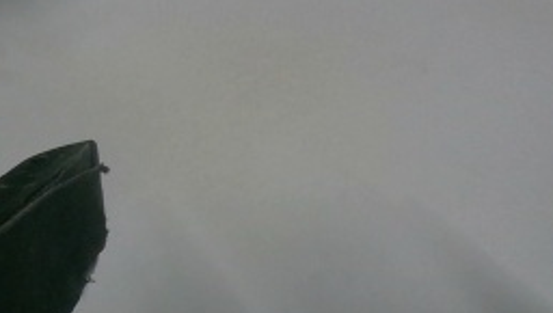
- point (258, 96) to point (160, 102) dist (inches): 1.9
- point (160, 102) camera range (inches): 9.1
- point (478, 175) depth (from camera) (inches): 7.7
- point (459, 55) distance to camera (inches): 10.2
- point (130, 26) depth (from camera) (inches): 11.1
